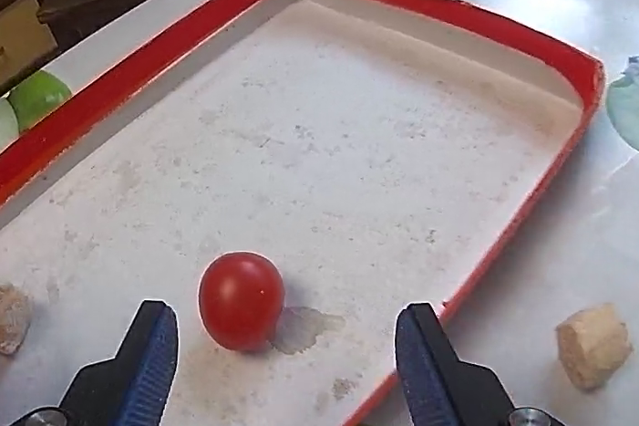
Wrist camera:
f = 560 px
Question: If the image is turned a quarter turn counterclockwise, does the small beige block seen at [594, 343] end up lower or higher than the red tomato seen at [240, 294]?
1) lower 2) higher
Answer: 2

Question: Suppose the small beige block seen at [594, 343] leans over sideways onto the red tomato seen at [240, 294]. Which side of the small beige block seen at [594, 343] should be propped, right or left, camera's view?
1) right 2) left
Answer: 2

